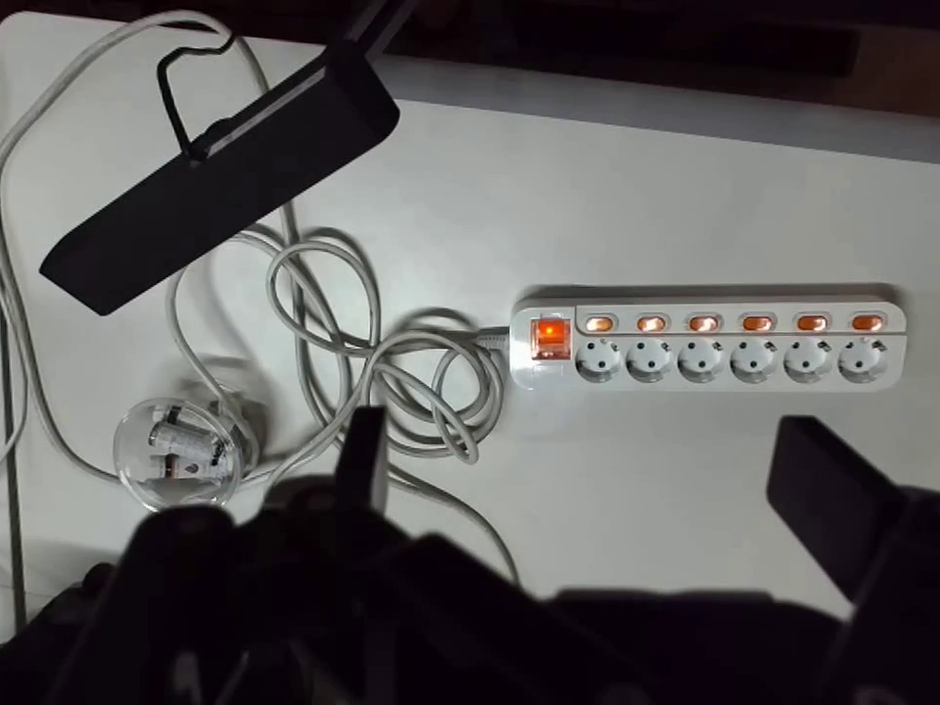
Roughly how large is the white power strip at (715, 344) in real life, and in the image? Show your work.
Actual size ≈ 31.5 cm
Endpoints: (509, 344), (906, 344)
Apparent size = 906 − 509 = 397 px
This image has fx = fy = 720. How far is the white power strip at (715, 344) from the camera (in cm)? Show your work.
Distance = focal length × actual size / apparent size = 720 × 31.5 / 397 = 57.1 cm
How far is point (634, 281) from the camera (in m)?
0.62
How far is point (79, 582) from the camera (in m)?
0.78
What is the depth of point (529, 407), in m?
0.67
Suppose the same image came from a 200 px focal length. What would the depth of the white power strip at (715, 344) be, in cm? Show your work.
Distance = focal length × actual size / apparent size = 200 × 31.5 / 397 = 15.9 cm
